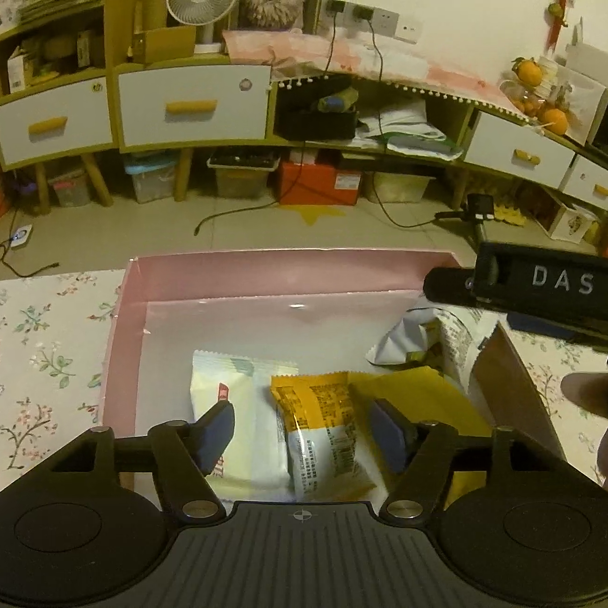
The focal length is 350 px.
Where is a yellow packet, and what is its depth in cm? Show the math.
Pixel: (317, 408)
Edge pixels: (287, 444), (355, 428)
Apparent span = √((355 − 287)² + (444 − 428)²) = 70 px
Actual span ≈ 3.8 cm
Distance = focal length × actual span / apparent span = 350 × 3.8 / 70 = 19.0 cm
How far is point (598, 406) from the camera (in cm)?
24.5
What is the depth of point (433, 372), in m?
0.20
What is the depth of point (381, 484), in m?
0.18
